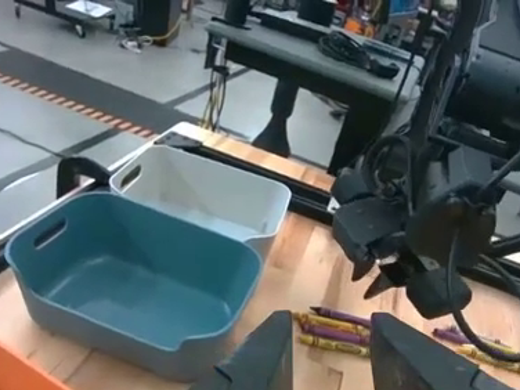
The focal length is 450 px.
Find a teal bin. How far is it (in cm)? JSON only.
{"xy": [137, 282], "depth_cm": 48.4}
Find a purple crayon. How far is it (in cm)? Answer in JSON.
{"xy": [324, 311], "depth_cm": 52.9}
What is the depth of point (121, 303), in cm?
45.6
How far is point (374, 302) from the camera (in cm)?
57.7
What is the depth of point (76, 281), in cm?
45.9
